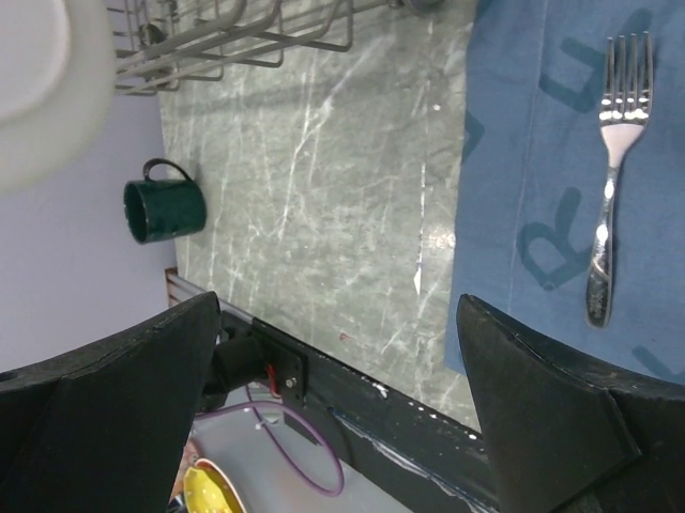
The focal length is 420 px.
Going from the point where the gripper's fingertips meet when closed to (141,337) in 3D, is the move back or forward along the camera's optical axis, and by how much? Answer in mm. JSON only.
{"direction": "back", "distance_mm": 47}

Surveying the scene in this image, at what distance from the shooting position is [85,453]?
0.255 ft

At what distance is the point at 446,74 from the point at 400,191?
0.317ft

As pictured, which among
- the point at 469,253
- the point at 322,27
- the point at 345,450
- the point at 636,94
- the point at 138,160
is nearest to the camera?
the point at 636,94

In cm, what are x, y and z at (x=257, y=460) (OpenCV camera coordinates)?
(-14.0, 31.0, 62.9)

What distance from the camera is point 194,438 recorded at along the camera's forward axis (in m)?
0.80

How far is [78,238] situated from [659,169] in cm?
71.7

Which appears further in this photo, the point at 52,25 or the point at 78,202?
the point at 78,202

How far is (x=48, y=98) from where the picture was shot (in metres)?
0.23

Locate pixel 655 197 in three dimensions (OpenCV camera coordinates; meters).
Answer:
(0.165, -0.031, 0.225)

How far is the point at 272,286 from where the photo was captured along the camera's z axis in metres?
0.52

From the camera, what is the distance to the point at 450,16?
0.962 ft

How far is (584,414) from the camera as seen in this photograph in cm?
6.7

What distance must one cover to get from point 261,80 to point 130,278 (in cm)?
44.0

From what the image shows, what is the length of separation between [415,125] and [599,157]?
13.6 cm

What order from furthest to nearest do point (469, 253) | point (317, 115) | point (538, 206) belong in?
point (317, 115) → point (469, 253) → point (538, 206)

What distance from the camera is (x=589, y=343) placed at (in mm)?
265

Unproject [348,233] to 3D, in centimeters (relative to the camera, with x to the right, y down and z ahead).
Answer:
(-0.2, -2.0, 40.8)

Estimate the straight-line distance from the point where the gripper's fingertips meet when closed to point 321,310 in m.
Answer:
0.32

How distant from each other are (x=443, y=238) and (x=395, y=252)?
0.05 meters

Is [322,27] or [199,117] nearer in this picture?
[322,27]

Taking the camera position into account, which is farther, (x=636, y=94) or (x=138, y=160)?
(x=138, y=160)

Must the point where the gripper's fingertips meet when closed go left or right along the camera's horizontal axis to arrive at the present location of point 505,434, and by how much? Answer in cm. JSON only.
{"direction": "right", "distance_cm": 4.4}

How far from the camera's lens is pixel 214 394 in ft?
1.60

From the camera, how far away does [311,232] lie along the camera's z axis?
44.6cm

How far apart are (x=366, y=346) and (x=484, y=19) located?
0.969 ft

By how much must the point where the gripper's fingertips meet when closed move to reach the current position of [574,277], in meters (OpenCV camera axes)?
(0.147, -0.004, 0.114)
